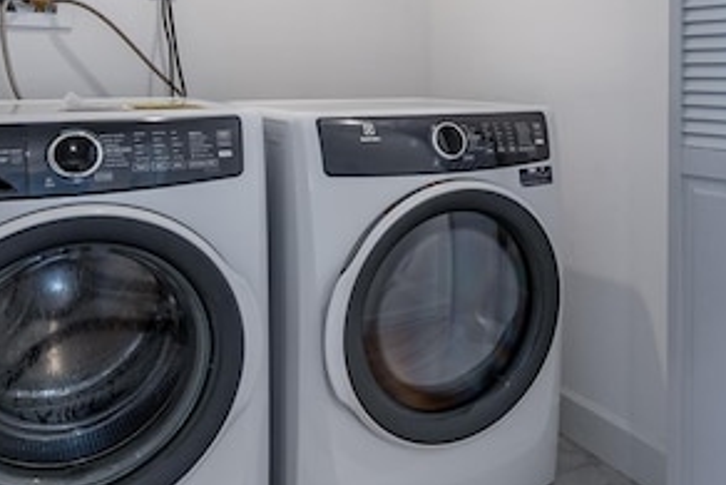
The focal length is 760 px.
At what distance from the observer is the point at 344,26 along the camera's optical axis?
2443 millimetres

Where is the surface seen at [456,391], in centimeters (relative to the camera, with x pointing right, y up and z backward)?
(21, -32, -171)

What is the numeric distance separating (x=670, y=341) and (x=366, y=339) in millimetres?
624

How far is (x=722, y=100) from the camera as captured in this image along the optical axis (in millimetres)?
1404

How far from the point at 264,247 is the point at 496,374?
64cm

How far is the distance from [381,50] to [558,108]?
0.70 metres

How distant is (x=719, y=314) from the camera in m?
1.47

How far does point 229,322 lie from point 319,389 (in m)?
0.24

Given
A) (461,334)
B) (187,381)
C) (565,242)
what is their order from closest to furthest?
(187,381)
(461,334)
(565,242)

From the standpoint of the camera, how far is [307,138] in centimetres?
145

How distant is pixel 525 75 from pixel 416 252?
0.86m

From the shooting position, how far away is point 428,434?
1.63 metres

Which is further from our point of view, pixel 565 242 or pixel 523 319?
pixel 565 242

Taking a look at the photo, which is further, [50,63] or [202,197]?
[50,63]

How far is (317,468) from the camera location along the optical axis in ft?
5.11

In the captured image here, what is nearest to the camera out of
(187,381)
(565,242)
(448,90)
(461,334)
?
(187,381)

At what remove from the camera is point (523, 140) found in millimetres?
1683

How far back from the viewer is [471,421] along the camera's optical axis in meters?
1.69

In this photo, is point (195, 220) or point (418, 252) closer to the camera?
point (195, 220)

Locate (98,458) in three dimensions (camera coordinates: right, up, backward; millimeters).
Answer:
(-469, -378, -1398)

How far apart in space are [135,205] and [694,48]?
1.10 meters

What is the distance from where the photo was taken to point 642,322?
192 centimetres

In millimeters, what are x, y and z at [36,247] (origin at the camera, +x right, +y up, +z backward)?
(-522, -3, -1223)
